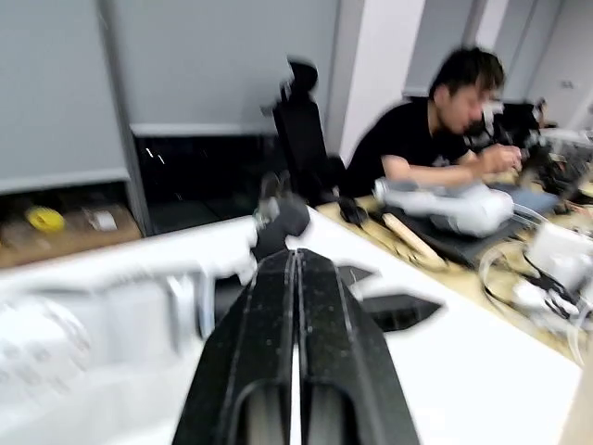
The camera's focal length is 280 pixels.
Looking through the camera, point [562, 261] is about 46.8 centimeters away.
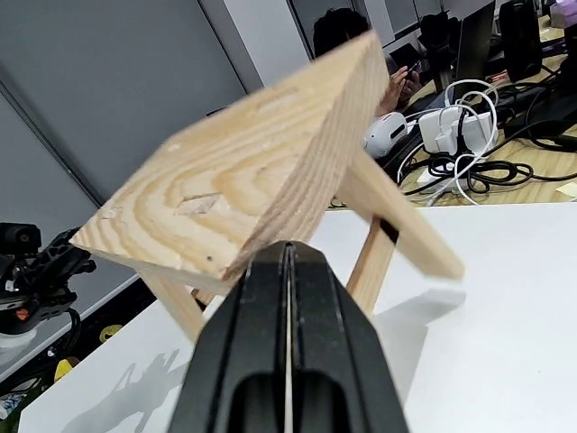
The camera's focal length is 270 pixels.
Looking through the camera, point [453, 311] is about 28.0 centimeters away.
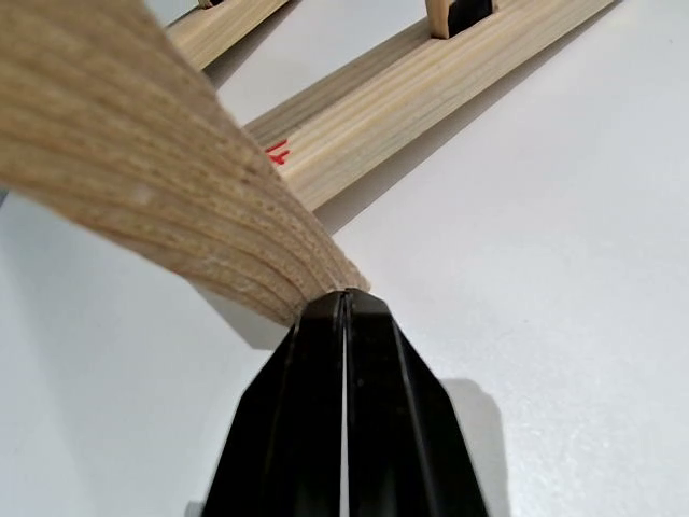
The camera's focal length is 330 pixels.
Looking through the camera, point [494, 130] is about 14.2 centimeters away.
